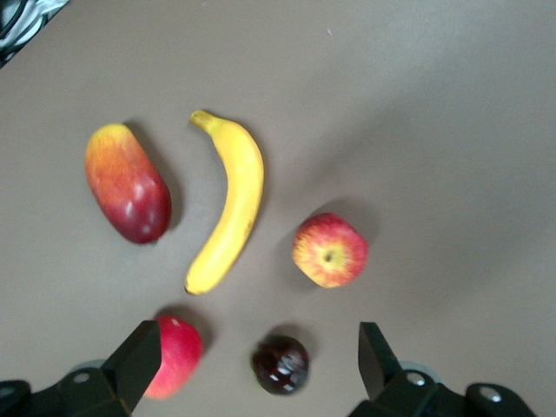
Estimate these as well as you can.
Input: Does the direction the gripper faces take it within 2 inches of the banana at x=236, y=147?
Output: no
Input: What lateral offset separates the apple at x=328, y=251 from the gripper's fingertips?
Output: right: 2.1 inches
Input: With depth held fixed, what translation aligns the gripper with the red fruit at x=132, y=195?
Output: left: 5.0 inches and up: 2.6 inches
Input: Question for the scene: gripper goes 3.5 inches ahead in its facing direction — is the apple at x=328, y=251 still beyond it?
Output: yes
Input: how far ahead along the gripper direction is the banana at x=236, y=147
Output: 6.7 inches
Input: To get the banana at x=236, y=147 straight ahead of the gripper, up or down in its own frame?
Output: up
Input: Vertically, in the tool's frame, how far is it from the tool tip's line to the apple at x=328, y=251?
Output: up: 0.5 inches
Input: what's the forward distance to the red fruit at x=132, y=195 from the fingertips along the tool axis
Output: 6.1 inches
